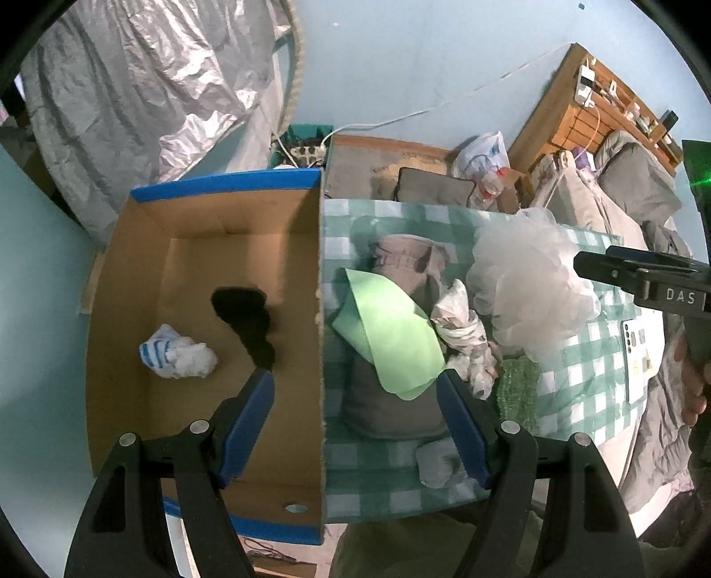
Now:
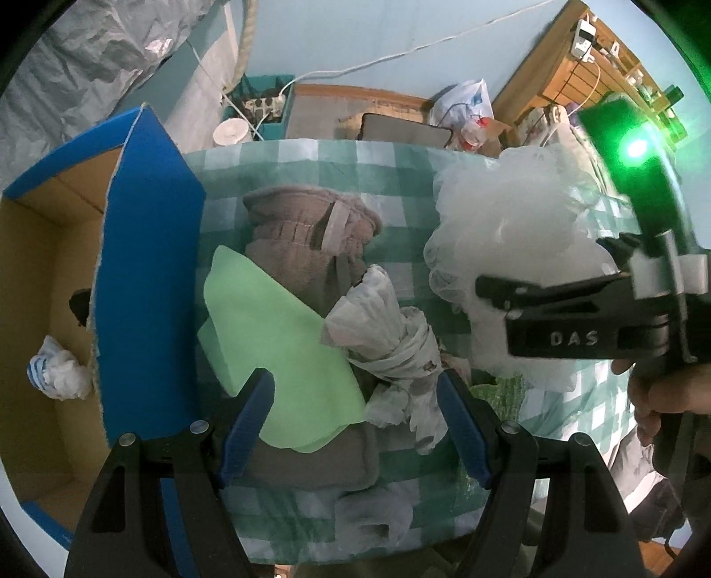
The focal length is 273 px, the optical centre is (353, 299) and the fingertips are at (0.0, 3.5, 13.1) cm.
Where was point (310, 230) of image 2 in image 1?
[416, 262]
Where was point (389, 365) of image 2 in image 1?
[463, 333]
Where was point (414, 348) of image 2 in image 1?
[474, 326]
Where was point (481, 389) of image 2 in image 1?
[510, 362]
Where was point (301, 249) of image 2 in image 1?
[411, 272]
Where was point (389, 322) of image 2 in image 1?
[465, 308]
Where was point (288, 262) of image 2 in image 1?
[405, 279]
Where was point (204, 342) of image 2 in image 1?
[341, 329]
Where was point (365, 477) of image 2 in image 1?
[442, 422]
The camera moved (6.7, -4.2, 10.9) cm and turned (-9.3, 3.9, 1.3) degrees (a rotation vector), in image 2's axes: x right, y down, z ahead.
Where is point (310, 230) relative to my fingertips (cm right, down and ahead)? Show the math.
In image 1: (416, 262)
Lens distortion: small
Corrected for the turn = (416, 262) rotated by (9.3, -3.9, -1.3) degrees = (397, 215)
Parallax in x = 397 − 310 = 87 px
Pixels from centre = 397 − 353 = 44 px
Depth = (focal length × move right − pixels from centre × move ahead) ÷ parallax = (273 × 6.7 − 44 × 10.9) ÷ 87 = (1829.1 − 479.6) ÷ 87 = 1349.5 ÷ 87 = 15.5 cm
Right of the camera = (x − centre x) × depth ÷ focal length = (310 − 353) × 15.5 ÷ 273 = -2.4 cm
Down from the camera = (y − centre y) × depth ÷ focal length = (230 − 299) × 15.5 ÷ 273 = -3.9 cm
Offset = (right, down, depth) − fingertips = (-2.4, -3.9, 15.5) − (0.0, 3.5, 13.1) = (-2.4, -7.4, 2.4) cm
If I closed now, would that point be between the fingertips? no
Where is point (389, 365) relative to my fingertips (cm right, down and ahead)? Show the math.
In image 1: (463, 333)
Lens distortion: small
Corrected for the turn = (463, 333) rotated by (9.3, -3.9, -1.3) degrees = (442, 286)
Parallax in y = 286 − 365 = -79 px
Pixels from centre = 286 − 299 = -13 px
Depth = (focal length × move down − pixels from centre × move ahead) ÷ parallax = (273 × (-4.2) − (-13) × 10.9) ÷ (-79) = (-1146.6 − (-141.7)) ÷ (-79) = -1004.9 ÷ (-79) = 12.7 cm
Right of the camera = (x − centre x) × depth ÷ focal length = (389 − 353) × 12.7 ÷ 273 = 1.7 cm
Down from the camera = (y − centre y) × depth ÷ focal length = (365 − 299) × 12.7 ÷ 273 = 3.1 cm
Offset = (right, down, depth) − fingertips = (1.7, 3.1, 12.7) − (0.0, 3.5, 13.1) = (1.7, -0.4, -0.4) cm
If I closed now, would that point be between the fingertips? yes
